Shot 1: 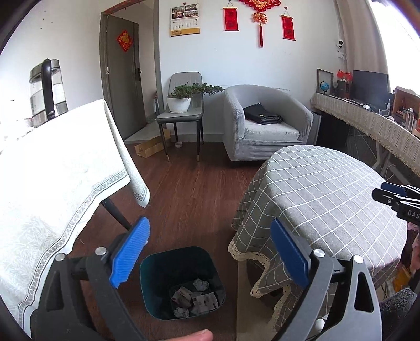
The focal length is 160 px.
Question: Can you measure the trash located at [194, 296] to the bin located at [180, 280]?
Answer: Approximately 3.8 in.

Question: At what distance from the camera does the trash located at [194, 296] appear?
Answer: Roughly 20.0 in from the viewpoint.

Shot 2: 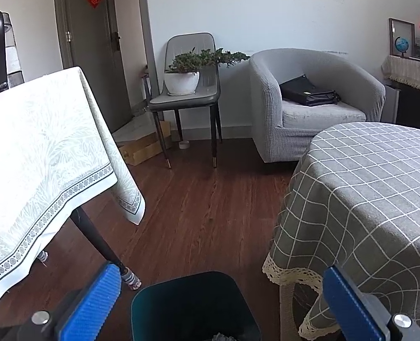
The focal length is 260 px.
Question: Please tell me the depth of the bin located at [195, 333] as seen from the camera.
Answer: Roughly 23.3 in.

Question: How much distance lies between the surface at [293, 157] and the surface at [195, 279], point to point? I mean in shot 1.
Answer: Looks like 24.2 in.

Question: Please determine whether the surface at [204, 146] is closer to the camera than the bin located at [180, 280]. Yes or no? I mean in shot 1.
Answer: No.

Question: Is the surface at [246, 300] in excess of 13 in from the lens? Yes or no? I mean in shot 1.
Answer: Yes.

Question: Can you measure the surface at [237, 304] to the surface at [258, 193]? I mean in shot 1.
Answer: I get 20.1 in.

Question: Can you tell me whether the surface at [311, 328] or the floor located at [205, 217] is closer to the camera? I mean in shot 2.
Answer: The surface at [311, 328], by the look of it.

